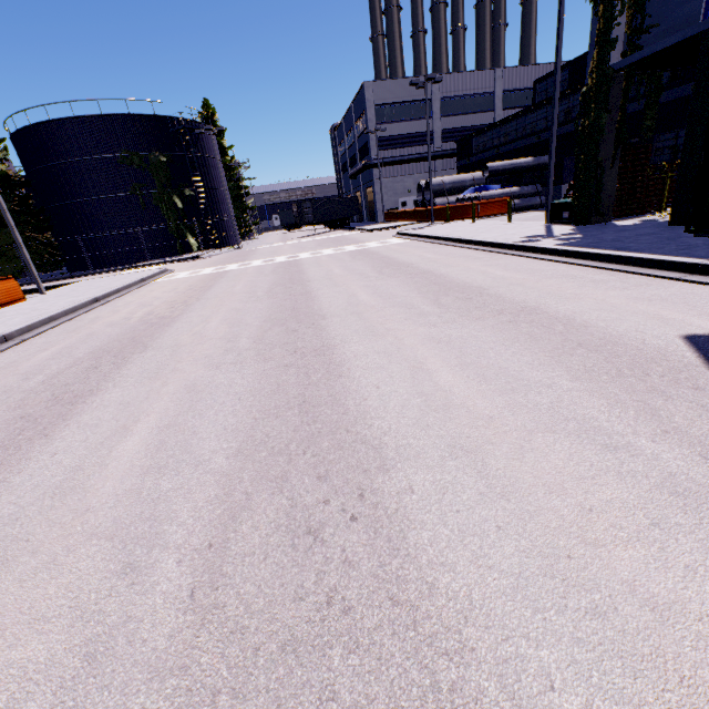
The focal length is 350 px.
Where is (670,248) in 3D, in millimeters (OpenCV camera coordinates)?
(7326, -2450, 8211)

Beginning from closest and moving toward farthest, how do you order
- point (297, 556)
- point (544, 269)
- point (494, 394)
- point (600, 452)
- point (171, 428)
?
point (297, 556) → point (600, 452) → point (494, 394) → point (171, 428) → point (544, 269)

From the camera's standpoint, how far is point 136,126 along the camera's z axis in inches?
1231

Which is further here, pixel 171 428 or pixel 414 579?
pixel 171 428

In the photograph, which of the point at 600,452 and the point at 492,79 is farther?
the point at 492,79

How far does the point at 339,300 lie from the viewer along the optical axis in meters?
9.03

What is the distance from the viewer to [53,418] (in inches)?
192

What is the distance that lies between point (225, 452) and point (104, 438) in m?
1.74

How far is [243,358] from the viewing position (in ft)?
19.9

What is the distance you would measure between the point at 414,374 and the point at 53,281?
116ft

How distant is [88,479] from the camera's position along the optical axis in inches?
137

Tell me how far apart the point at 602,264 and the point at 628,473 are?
304 inches

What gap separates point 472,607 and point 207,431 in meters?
3.13

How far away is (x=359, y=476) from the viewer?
299 cm

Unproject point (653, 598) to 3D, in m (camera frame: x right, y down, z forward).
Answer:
(1.56, 1.27, 1.85)

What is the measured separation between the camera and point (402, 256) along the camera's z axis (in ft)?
49.1

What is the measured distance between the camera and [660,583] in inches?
75.3

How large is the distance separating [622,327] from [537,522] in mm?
4098

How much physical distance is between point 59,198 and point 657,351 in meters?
43.6

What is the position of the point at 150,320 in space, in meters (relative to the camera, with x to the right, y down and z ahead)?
(-5.70, -0.94, 9.89)

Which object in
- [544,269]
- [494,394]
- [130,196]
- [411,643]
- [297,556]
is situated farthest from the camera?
[130,196]

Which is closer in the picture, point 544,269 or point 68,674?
point 68,674

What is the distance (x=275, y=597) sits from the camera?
2.12 metres
